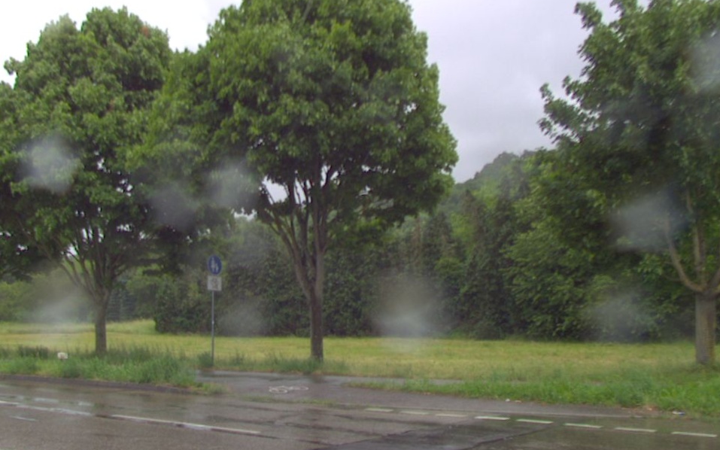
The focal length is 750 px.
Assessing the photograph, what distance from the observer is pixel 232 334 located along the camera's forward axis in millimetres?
61220

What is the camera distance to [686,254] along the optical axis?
19043 mm

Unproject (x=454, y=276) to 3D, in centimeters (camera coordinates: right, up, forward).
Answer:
(625, -343, 5217)

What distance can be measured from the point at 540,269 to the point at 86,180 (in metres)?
32.7

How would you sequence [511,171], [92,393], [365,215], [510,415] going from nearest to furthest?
[510,415] → [92,393] → [365,215] → [511,171]

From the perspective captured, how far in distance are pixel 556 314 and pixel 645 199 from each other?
90.4 feet

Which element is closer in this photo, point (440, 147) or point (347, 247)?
point (440, 147)

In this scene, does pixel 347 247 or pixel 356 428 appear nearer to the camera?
pixel 356 428

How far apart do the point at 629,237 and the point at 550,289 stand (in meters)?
27.0

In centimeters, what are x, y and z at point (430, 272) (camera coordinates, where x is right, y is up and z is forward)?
(482, -328, 5437)

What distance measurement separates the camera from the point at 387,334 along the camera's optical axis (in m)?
53.5

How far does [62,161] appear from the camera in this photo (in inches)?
881

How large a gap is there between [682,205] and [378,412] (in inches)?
357

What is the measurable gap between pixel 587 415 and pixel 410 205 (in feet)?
26.6

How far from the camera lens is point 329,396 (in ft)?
50.1

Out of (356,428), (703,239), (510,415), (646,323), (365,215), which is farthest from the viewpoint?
(646,323)

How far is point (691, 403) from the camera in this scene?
13.1 meters

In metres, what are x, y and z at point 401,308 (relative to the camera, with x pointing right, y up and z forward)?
(2.82, -5.75, 53.98)

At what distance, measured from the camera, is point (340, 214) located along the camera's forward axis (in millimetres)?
20408

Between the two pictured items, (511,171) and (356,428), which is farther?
(511,171)

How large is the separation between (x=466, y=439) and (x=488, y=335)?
33126mm

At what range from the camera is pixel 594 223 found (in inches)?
739

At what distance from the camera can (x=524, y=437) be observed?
13965 mm
